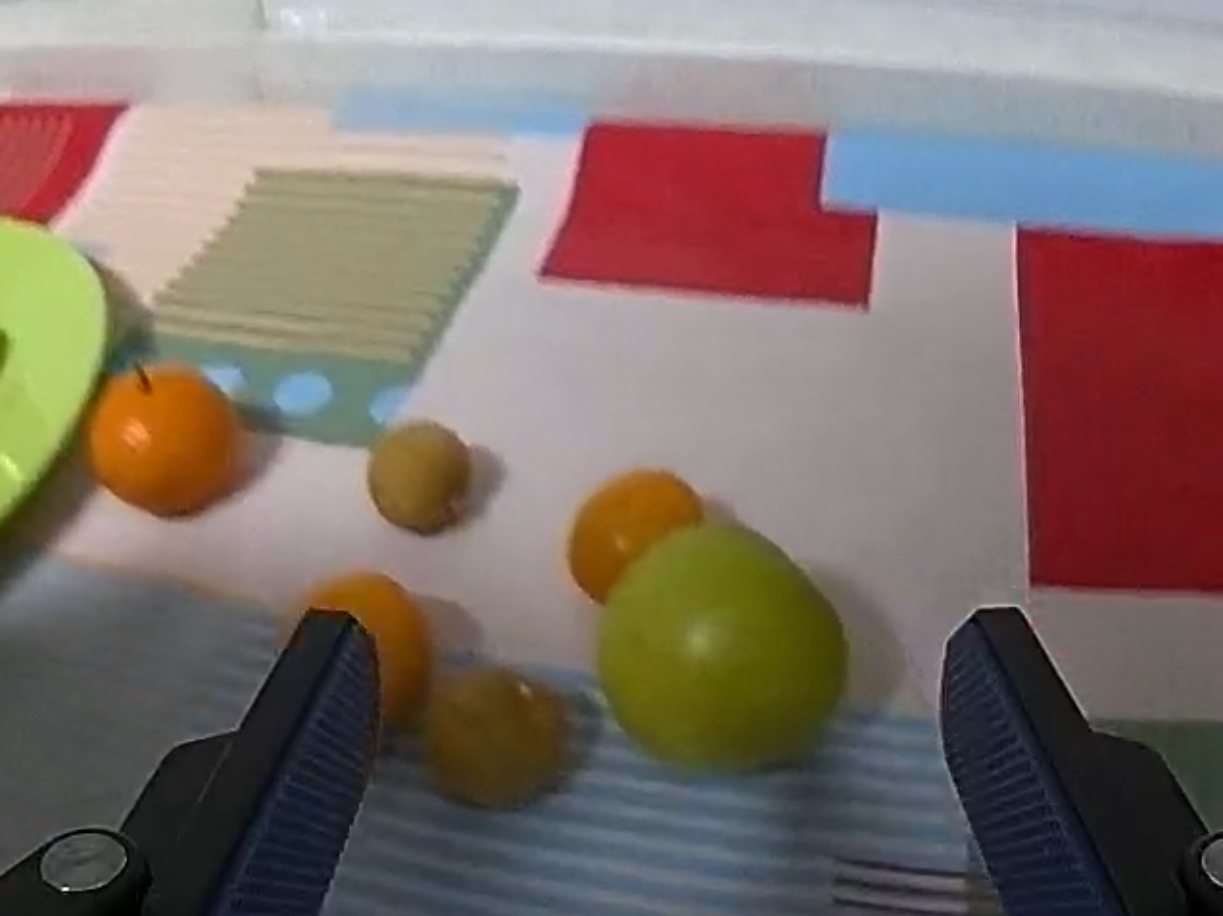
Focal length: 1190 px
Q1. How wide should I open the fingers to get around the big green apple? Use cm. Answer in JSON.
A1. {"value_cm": 5.1}

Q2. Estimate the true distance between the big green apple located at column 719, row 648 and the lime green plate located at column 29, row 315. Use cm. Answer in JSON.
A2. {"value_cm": 26.4}

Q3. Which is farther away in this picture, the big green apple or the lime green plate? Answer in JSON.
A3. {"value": "lime green plate"}

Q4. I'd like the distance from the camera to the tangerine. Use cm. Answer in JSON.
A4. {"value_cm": 28.0}

